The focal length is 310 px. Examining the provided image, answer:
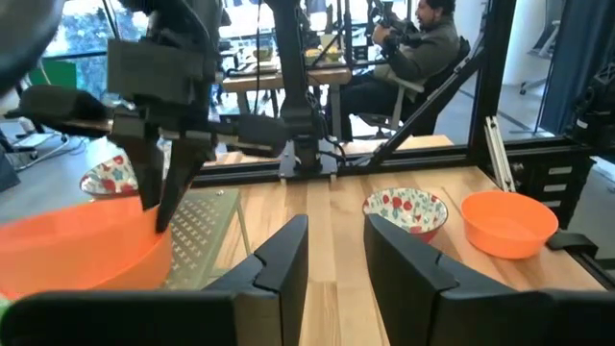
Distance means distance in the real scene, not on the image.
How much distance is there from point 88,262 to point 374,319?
0.297m

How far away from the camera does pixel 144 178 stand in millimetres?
261

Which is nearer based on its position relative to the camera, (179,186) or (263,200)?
(179,186)

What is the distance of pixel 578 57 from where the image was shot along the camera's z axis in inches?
90.91

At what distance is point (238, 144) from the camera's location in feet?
0.899

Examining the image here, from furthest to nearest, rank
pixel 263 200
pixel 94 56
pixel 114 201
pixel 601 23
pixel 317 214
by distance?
1. pixel 94 56
2. pixel 601 23
3. pixel 263 200
4. pixel 317 214
5. pixel 114 201

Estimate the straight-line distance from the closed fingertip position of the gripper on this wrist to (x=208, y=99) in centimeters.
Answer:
20.0

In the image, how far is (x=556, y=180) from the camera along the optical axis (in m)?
0.666

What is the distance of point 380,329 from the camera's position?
0.355 m

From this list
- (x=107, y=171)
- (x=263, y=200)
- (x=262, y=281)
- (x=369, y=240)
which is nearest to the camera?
(x=262, y=281)

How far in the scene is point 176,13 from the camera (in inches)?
9.87

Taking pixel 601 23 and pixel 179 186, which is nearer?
pixel 179 186

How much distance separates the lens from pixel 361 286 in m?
0.411

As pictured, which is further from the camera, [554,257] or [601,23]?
[601,23]

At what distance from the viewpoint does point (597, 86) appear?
60.8cm

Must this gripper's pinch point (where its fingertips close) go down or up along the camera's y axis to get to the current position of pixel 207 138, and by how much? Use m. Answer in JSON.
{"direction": "up", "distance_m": 0.050}

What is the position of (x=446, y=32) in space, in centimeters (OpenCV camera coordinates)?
(80.8, -85.0, 182.3)

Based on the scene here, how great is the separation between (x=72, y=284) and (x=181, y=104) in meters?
0.152

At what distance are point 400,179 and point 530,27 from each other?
3790mm

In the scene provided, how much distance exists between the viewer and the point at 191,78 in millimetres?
243

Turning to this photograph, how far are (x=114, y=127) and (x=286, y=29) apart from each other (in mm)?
376

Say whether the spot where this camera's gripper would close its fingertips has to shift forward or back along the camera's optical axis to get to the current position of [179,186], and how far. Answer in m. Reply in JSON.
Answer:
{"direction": "forward", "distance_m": 0.156}

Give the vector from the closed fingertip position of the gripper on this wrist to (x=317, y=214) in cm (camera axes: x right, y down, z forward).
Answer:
(0.4, 5.1, 45.5)

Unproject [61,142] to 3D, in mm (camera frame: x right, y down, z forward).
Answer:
(-2849, -384, 3544)

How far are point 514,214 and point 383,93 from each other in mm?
1783

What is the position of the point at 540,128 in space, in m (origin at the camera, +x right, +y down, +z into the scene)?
(2.061, -0.426, 2.748)

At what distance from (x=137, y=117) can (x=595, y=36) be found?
3021 mm
